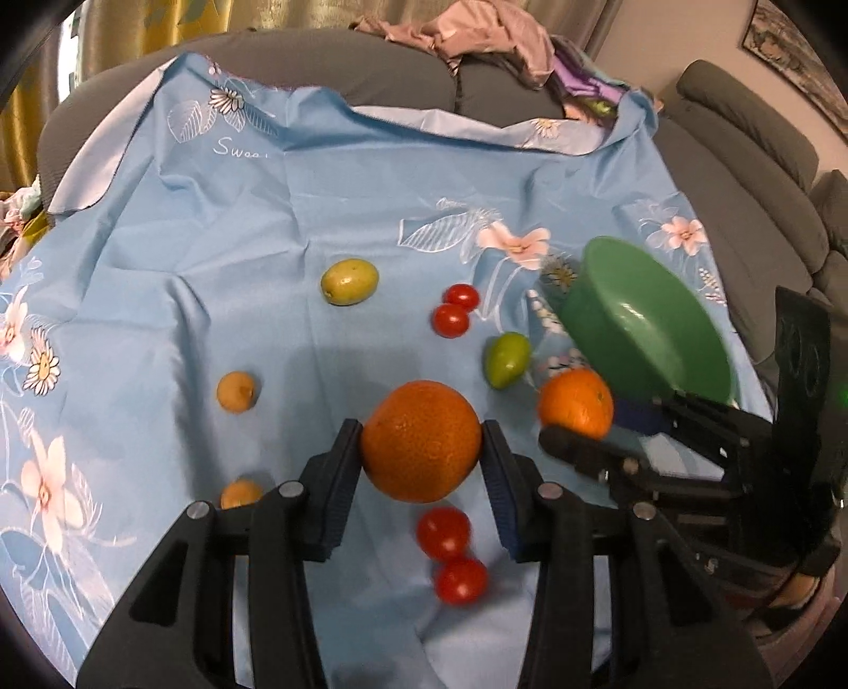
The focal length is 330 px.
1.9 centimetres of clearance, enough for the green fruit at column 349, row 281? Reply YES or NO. NO.
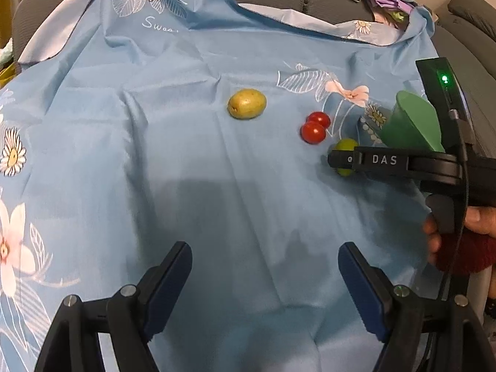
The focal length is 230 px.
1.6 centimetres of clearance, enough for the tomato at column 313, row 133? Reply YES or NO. NO.
